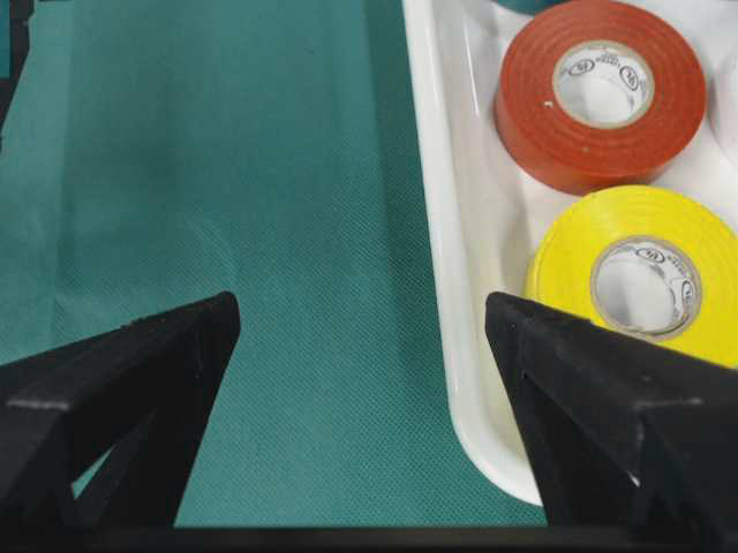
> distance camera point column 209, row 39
12.1 inches
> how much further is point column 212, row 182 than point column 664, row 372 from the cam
7.4 inches
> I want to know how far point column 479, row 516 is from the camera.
9.7 inches
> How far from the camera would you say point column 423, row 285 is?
10.7 inches
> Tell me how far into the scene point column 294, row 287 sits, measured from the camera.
10.7 inches
